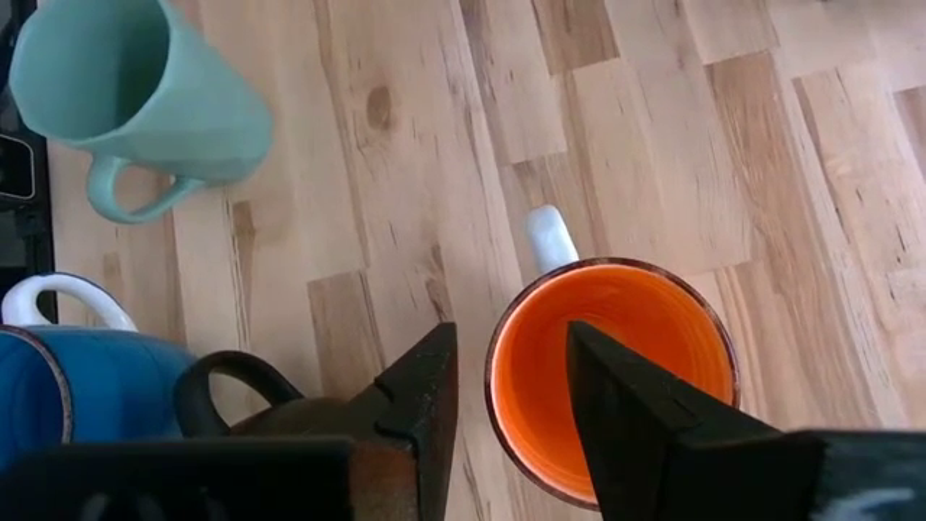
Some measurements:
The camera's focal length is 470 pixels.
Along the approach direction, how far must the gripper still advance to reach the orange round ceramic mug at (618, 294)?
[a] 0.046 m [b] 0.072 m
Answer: [b] 0.072 m
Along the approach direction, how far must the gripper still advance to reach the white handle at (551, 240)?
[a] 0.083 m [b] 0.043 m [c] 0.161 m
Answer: [a] 0.083 m
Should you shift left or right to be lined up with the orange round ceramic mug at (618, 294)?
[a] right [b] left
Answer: [a] right
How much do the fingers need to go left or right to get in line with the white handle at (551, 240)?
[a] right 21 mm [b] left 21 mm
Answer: [a] right 21 mm
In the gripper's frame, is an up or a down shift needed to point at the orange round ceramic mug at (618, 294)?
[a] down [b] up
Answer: [a] down
